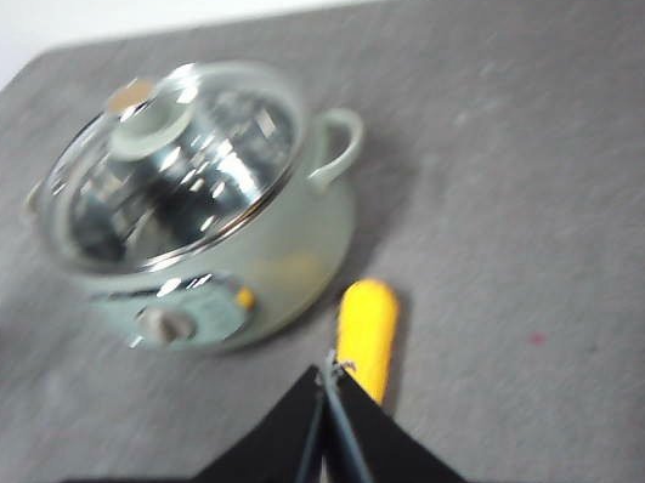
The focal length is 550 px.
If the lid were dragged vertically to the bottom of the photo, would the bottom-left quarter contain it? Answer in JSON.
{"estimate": "yes"}
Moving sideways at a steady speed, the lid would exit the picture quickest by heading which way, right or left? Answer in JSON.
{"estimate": "left"}
